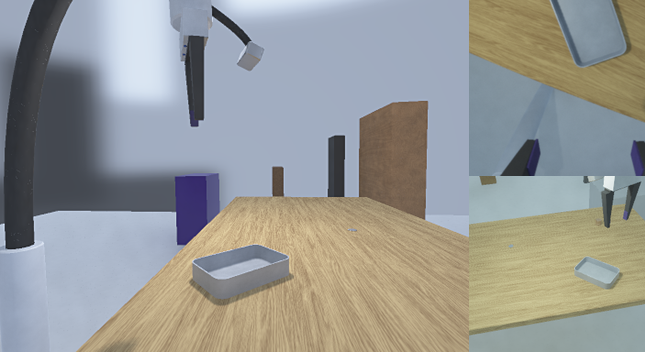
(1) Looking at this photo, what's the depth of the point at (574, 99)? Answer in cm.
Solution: approx. 129.6 cm
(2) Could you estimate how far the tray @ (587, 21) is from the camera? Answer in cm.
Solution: approx. 35.3 cm
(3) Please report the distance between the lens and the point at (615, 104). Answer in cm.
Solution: approx. 41.7 cm
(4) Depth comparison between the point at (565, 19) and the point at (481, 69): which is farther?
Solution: the point at (481, 69)
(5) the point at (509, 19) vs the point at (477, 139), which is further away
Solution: the point at (477, 139)
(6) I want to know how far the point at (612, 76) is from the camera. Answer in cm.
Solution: approx. 39.2 cm
